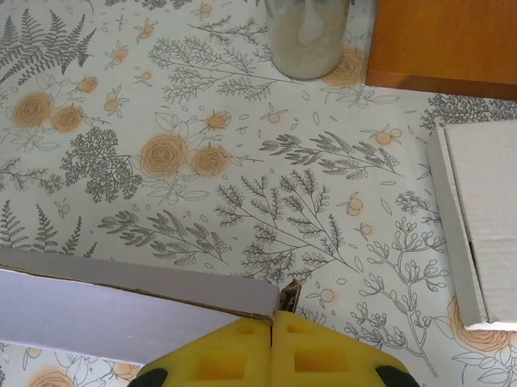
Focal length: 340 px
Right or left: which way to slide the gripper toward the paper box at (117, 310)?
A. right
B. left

B.

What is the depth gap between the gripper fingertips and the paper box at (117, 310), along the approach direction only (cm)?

0.6 cm

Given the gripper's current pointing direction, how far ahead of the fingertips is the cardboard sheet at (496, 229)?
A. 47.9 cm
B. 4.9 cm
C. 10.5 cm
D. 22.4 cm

C.

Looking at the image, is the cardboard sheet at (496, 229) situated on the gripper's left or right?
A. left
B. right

B.

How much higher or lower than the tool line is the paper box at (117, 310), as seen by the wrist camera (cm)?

0.2 cm up

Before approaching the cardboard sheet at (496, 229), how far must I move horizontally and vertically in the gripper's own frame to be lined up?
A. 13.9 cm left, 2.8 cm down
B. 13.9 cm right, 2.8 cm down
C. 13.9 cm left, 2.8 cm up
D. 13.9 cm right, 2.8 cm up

B.

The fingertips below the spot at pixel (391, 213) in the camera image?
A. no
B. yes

B.

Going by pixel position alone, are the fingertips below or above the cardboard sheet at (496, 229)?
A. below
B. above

A.

